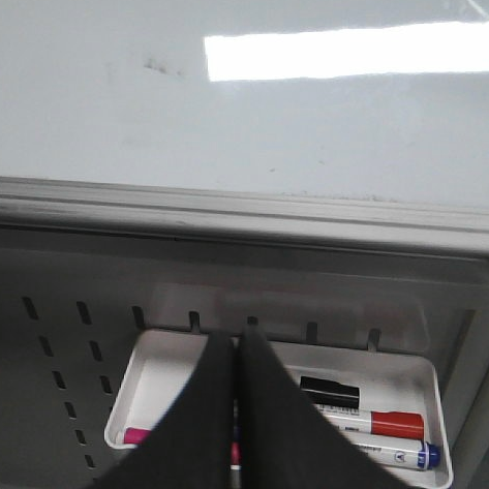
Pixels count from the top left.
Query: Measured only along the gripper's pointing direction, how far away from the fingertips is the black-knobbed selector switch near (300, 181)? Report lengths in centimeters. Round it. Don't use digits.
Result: not visible
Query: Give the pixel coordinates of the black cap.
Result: (329, 391)
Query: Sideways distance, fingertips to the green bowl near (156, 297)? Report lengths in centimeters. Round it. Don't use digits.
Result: not found
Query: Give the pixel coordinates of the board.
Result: (57, 86)
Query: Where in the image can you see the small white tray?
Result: (161, 349)
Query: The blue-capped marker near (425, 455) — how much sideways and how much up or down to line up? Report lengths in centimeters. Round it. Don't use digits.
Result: right eleven centimetres, down sixteen centimetres
